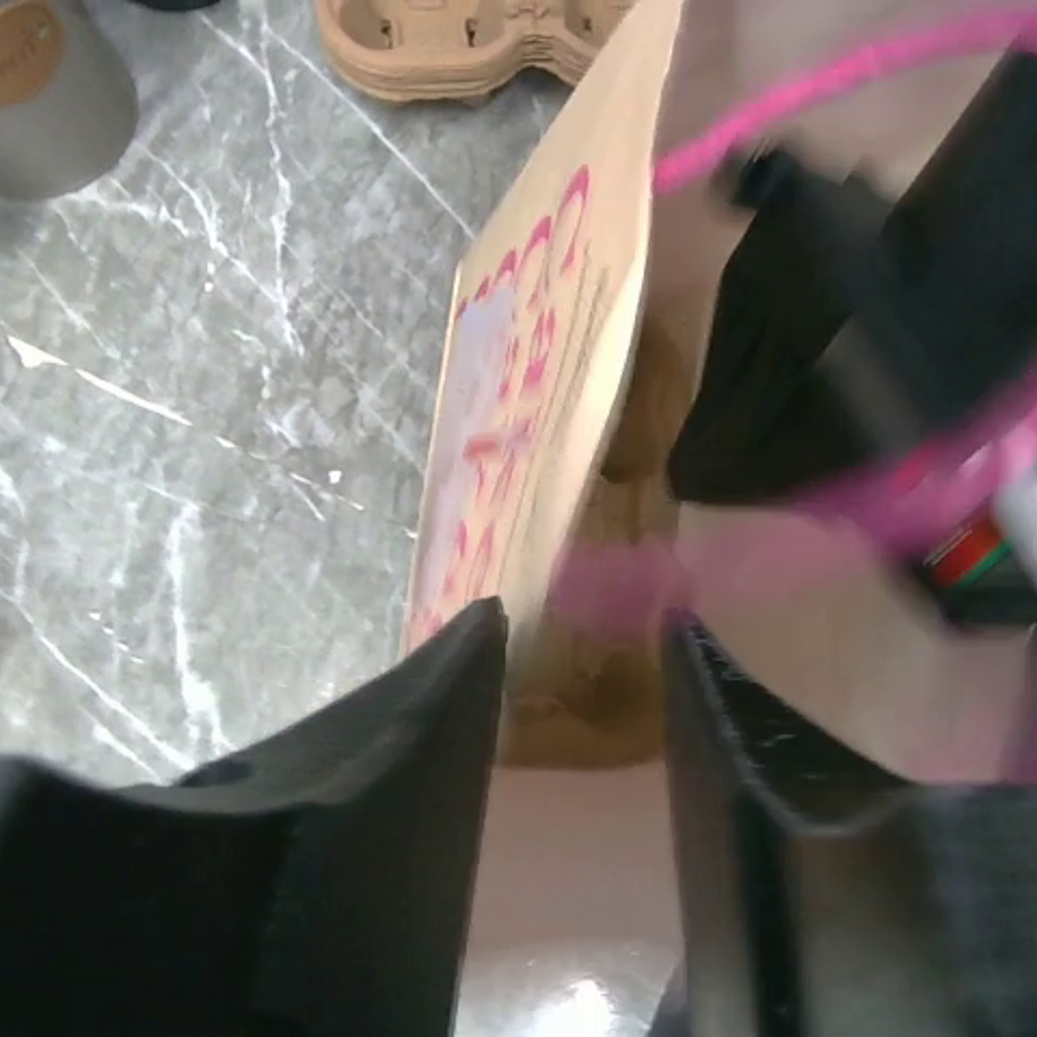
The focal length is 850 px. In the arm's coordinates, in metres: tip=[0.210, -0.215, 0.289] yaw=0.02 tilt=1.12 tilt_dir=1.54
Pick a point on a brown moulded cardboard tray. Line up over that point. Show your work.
Brown moulded cardboard tray: at (398, 48)
Spot straight below the gripper: (541, 688)
Offset right in the image ≈ -0.083 m
Offset up in the image ≈ 0.305 m
Image right, in the arm's axes = (cos(yaw), sin(yaw)) = (cos(0.02), sin(0.02)) = (1.000, 0.020)
Image up, in the arm's axes = (-sin(yaw), cos(yaw)) = (-0.020, 1.000)
Move = offset right · image right + offset up · image up = -0.083 · (1.000, 0.020) + 0.305 · (-0.020, 1.000) = (-0.089, 0.303) m
Goal = tip + move = (0.210, -0.215) + (-0.089, 0.303) = (0.121, 0.088) m
Length of the move = √((-0.089)² + 0.303²) = 0.316 m
Already lined up (within 0.02 m)? 0.316 ≥ 0.02, so no
